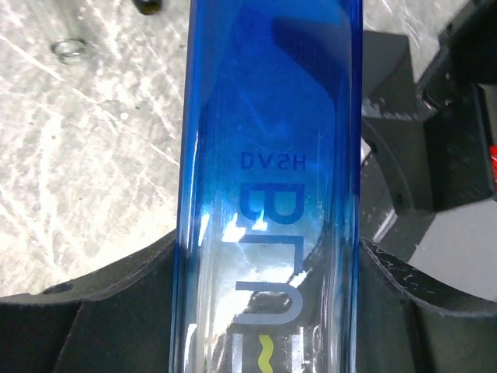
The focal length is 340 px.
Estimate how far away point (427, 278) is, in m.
0.086
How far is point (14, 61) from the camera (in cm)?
36.2
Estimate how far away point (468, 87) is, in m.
0.147
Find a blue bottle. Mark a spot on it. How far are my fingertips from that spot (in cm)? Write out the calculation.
Where the fingertips would meet: pixel (271, 227), depth ≈ 14.9 cm
Blue bottle: pixel (266, 264), depth ≈ 10.2 cm
Ahead = object depth - fingertip depth = 10.2 - 14.9 = -4.7 cm
Right of the fingertips ≈ 0.0 cm
Down from the fingertips ≈ 0.6 cm
Total distance = √(ahead² + right² + down²) = √((-4.7)² + 0.0² + 0.6²) = 4.7 cm
